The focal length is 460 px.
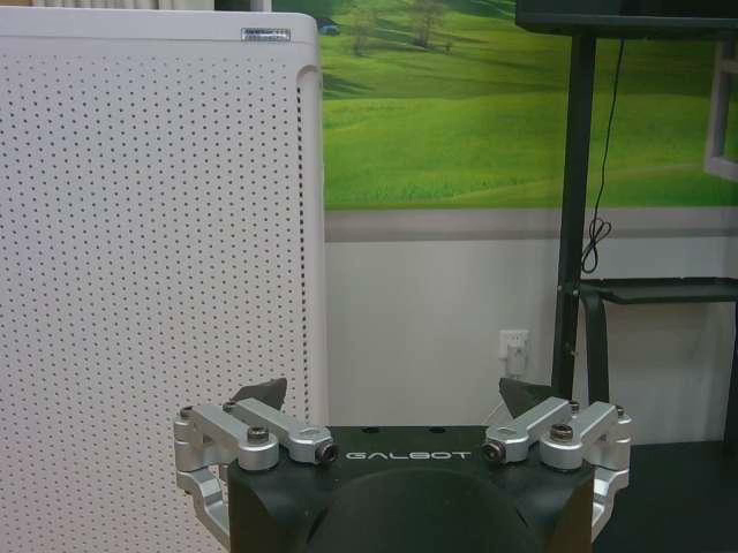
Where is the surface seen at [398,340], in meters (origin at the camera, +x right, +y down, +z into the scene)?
(0.075, 0.162, 1.284)

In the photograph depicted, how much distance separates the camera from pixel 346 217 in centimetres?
122.1

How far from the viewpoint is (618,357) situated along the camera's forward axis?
132.3cm

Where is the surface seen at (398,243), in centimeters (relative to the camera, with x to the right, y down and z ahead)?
(7.3, -10.8, 124.0)

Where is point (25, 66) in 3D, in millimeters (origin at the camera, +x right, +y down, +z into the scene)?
(-492, -309, 639)

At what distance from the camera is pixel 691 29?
94.8 centimetres

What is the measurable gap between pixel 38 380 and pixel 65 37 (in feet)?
1.70

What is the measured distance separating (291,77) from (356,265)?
0.64 m

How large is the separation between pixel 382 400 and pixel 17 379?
86.3cm

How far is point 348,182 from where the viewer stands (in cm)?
120.7

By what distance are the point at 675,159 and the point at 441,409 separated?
0.95 metres

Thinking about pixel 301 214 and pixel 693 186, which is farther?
pixel 693 186

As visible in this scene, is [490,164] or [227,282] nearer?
[227,282]

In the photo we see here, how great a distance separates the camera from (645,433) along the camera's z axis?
1365 mm

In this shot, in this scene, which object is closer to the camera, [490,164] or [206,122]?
[206,122]

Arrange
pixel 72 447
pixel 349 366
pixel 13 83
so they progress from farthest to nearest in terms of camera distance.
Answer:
pixel 349 366 > pixel 72 447 > pixel 13 83

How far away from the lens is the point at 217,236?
692 mm

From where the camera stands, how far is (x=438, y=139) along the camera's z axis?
3.939 feet

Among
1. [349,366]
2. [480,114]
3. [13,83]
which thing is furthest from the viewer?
[349,366]

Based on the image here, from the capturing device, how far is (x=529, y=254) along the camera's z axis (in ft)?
4.14

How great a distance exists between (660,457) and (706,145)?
876mm

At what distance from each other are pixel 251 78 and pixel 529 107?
81.9 cm

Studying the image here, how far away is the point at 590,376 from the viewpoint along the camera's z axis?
102.0 centimetres
